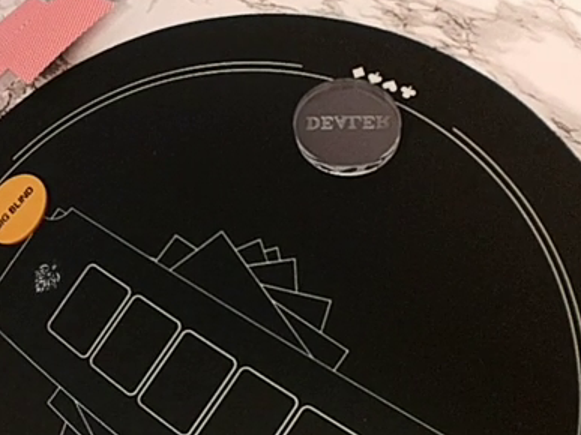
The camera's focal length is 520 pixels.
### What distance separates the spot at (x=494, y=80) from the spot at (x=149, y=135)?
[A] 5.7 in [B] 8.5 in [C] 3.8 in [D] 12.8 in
[B]

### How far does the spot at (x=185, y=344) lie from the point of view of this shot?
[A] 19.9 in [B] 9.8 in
[B]

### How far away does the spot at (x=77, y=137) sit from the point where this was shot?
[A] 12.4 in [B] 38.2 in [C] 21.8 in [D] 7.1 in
[A]

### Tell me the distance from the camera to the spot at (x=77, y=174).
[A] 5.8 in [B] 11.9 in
[B]

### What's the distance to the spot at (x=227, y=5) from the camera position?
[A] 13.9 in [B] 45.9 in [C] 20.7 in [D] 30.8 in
[A]

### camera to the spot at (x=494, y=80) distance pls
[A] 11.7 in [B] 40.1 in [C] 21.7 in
[A]

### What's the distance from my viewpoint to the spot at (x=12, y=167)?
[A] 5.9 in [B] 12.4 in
[B]

